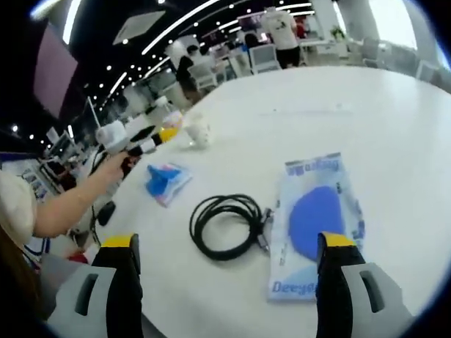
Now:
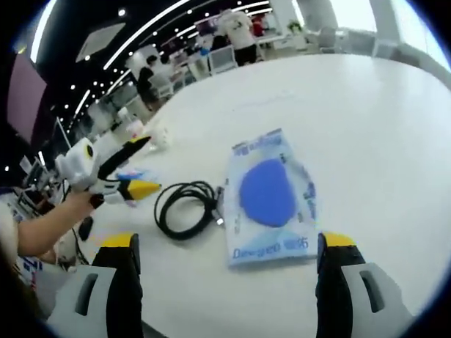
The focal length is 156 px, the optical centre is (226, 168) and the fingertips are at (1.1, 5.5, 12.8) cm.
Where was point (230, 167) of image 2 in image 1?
[282, 187]
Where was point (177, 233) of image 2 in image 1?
[214, 252]
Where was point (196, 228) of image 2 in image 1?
[238, 250]
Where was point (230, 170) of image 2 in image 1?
[282, 191]
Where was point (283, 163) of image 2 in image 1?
[338, 194]
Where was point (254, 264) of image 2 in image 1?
[295, 302]
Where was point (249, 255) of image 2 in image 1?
[291, 291]
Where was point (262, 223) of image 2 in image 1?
[309, 257]
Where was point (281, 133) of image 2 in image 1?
[339, 157]
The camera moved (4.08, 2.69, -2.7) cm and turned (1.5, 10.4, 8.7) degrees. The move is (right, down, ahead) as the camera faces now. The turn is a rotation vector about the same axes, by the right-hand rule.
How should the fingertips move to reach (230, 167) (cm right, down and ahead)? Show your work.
Match in image 1: (282, 187)
Lens distortion: too large to triangulate
Depth by eye ≈ 26.4 cm
Right of the camera = (x - centre x) * depth / focal length = (230 - 226) * 26.4 / 156 = 0.7 cm
Down from the camera = (y - centre y) * depth / focal length = (167 - 168) * 26.4 / 156 = -0.2 cm
From the fingertips = (right, down, depth) - fingertips = (0.7, -0.2, 26.4) - (1.1, 5.5, 12.8) = (-0.4, -5.7, 13.6) cm
Between the fingers? no
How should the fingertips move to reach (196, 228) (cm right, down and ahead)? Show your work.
Match in image 1: (238, 250)
Lens distortion: too large to triangulate
Depth by eye ≈ 20.4 cm
Right of the camera ≈ -4.2 cm
Down from the camera ≈ 8.5 cm
From the fingertips = (right, down, depth) - fingertips = (-4.2, 8.5, 20.4) - (1.1, 5.5, 12.8) = (-5.3, 3.0, 7.6) cm
Between the fingers? no
